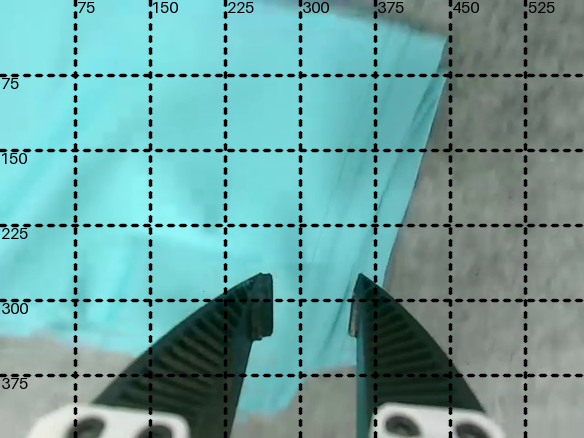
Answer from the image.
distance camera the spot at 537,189 7 in
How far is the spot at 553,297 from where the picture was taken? 7 in
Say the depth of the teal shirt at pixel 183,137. 6 in
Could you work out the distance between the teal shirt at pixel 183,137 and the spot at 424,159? 4 in
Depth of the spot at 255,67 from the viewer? 6 in
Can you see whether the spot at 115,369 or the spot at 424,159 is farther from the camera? The spot at 115,369
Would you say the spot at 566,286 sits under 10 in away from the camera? Yes
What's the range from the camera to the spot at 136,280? 7 in
